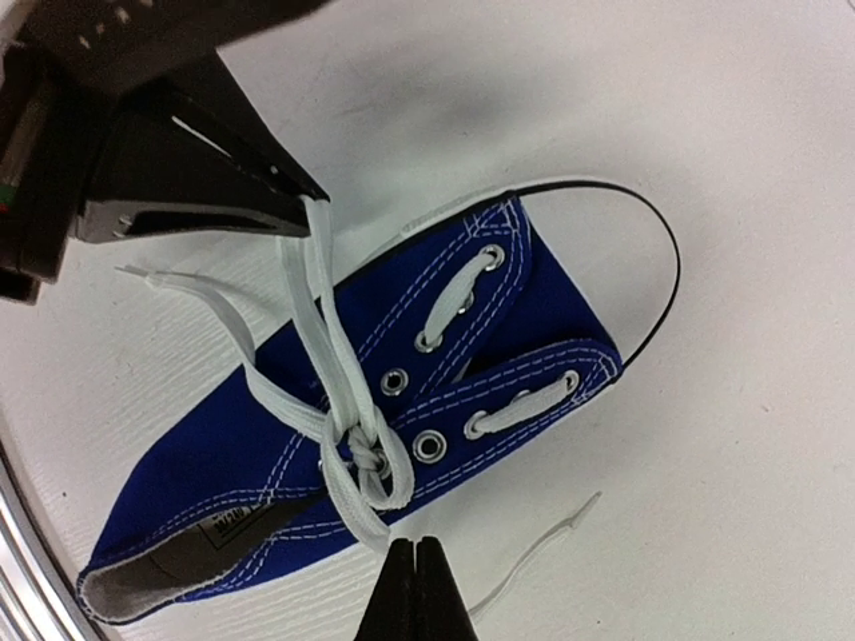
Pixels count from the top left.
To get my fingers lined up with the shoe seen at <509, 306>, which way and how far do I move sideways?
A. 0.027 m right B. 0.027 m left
A
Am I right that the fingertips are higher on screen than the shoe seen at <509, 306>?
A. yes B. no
B
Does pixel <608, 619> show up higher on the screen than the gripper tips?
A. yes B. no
B
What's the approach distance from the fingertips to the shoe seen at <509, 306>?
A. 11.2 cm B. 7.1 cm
B
